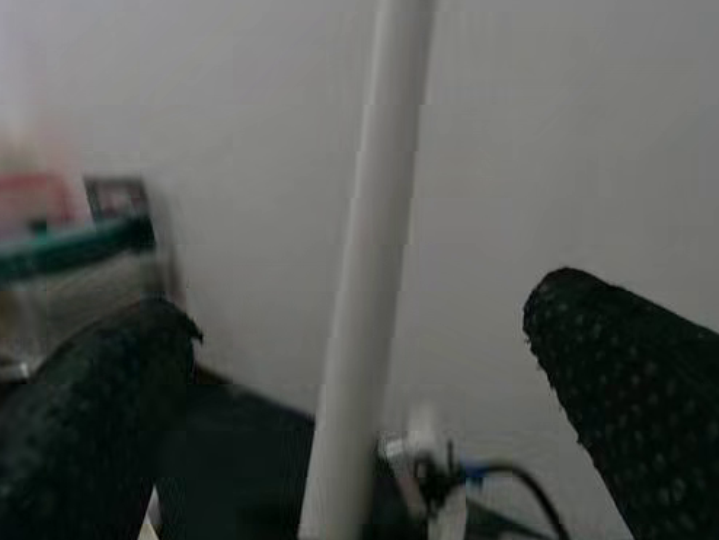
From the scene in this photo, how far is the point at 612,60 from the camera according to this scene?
0.493 metres

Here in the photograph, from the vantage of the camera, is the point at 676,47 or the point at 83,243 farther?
the point at 83,243

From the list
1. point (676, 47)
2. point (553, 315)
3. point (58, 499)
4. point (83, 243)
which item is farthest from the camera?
point (83, 243)

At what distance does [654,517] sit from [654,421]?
12mm

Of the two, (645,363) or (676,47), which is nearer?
(645,363)

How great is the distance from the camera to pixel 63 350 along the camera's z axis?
7.9 centimetres

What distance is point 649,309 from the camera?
0.271ft

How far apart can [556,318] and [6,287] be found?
100.2cm

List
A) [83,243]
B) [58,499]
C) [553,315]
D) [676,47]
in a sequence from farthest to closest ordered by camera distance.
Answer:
1. [83,243]
2. [676,47]
3. [553,315]
4. [58,499]

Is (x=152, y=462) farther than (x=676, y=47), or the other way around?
(x=676, y=47)

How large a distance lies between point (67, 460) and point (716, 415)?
0.229 feet

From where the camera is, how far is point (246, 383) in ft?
3.148

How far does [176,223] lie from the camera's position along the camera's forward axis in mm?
991

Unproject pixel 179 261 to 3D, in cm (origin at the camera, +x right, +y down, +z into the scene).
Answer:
(-31.3, -1.5, 101.1)

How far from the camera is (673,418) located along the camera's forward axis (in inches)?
2.76

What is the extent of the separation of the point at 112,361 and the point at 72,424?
10 mm

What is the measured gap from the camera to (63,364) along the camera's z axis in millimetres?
72

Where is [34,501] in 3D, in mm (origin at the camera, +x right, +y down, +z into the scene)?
(-34, 24, 59)

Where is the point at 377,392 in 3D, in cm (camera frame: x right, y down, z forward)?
(0.6, 4.4, 21.5)

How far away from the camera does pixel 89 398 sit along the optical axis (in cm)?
6.7

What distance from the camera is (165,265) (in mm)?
1039

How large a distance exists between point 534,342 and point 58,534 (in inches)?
3.00
